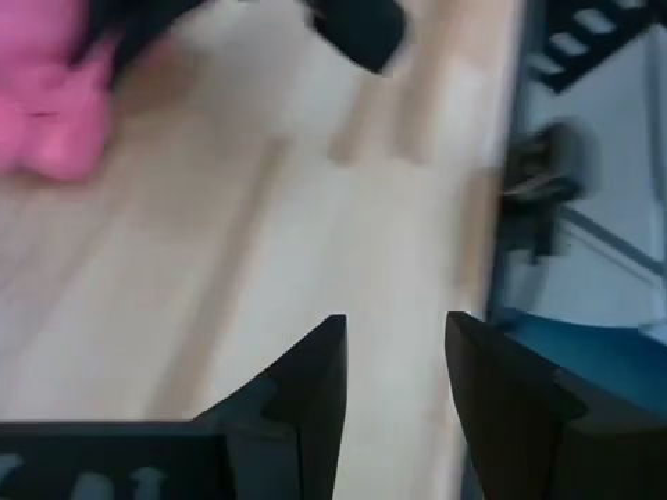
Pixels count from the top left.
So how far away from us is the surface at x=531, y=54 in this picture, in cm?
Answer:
36.3 cm.
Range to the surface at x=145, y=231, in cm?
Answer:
19.1 cm.
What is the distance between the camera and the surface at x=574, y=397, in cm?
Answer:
6.2 cm.
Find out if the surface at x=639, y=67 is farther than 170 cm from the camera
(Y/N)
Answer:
Y.
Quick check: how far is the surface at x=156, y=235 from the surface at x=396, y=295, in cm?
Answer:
11.8 cm.
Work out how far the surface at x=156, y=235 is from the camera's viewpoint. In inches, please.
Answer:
7.6 in.
